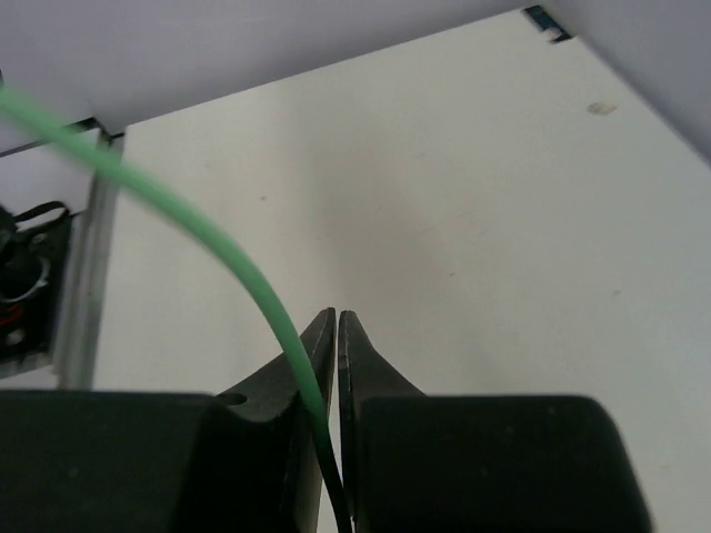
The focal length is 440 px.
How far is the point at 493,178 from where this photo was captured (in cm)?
50.6

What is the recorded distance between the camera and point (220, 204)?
566 millimetres

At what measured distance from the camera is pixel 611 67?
0.577m

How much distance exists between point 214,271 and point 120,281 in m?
0.124

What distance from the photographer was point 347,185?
1.775 feet

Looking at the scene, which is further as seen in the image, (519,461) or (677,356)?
(677,356)

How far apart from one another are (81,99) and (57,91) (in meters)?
0.032

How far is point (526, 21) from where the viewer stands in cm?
66.3

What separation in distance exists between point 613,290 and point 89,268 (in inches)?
23.90

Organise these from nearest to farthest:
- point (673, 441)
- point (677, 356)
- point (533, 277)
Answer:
point (673, 441), point (677, 356), point (533, 277)

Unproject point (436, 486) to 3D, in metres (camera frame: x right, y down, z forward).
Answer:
(0.006, 0.015, 0.030)

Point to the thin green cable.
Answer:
[167, 204]

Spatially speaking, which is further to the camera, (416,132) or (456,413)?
(416,132)

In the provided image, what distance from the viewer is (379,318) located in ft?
1.430

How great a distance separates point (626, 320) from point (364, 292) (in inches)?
9.61

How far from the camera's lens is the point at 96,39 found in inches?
24.45

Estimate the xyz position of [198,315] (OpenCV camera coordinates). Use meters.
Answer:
(-0.173, 0.047, 0.477)

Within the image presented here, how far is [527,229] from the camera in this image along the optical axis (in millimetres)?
460
